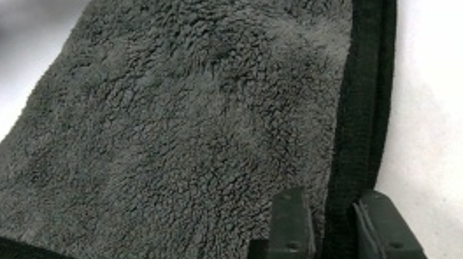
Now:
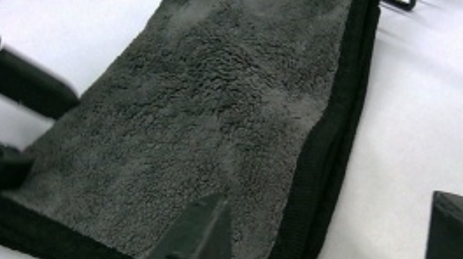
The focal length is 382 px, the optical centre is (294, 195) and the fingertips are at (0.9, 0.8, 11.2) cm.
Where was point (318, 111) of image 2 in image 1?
[343, 34]
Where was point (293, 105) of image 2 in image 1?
[310, 33]
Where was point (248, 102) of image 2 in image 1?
[250, 44]
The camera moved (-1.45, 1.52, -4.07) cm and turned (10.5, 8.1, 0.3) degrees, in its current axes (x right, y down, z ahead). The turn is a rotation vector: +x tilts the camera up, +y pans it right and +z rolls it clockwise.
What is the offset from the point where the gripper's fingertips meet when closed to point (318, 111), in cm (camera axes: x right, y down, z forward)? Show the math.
Same point in image 1: (343, 34)
Lens distortion: small
Corrected for the turn = (343, 34) rotated by (-10.5, -8.1, -0.3) degrees = (287, 112)
Shift in x = 287 − 318 = -31 px
Pixels from centre = 287 − 294 = -7 px
Depth = (focal length × move right − pixels from centre × move ahead) / shift = (382 × (-1.45) − (-7) × (-4.07)) / (-31) = (-553.9 − 28.49) / (-31) = -582.39 / (-31) = 18.8 cm
Right of the camera = (x − centre x) × depth / focal length = (318 − 294) × 18.8 / 382 = 1.2 cm
Down from the camera = (y − centre y) × depth / focal length = (111 − 195) × 18.8 / 382 = -4.1 cm
From the fingertips = (right, down, depth) − fingertips = (1.2, -4.1, 18.8) − (0.9, 0.8, 11.2) = (0.3, -4.9, 7.6) cm
Between the fingers? no
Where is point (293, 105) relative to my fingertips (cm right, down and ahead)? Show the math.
Same point in image 1: (310, 33)
Lens distortion: small
Corrected for the turn = (310, 33) rotated by (-10.5, -8.1, -0.3) degrees = (256, 110)
Shift in x = 256 − 293 = -37 px
Pixels from centre = 256 − 294 = -38 px
Depth = (focal length × move right − pixels from centre × move ahead) / shift = (382 × (-1.45) − (-38) × (-4.07)) / (-37) = (-553.9 − 154.66) / (-37) = -708.56 / (-37) = 19.2 cm
Right of the camera = (x − centre x) × depth / focal length = (293 − 294) × 19.2 / 382 = -0.1 cm
Down from the camera = (y − centre y) × depth / focal length = (105 − 195) × 19.2 / 382 = -4.5 cm
From the fingertips = (right, down, depth) − fingertips = (-0.1, -4.5, 19.2) − (0.9, 0.8, 11.2) = (-1.0, -5.3, 8.0) cm
Between the fingers? no
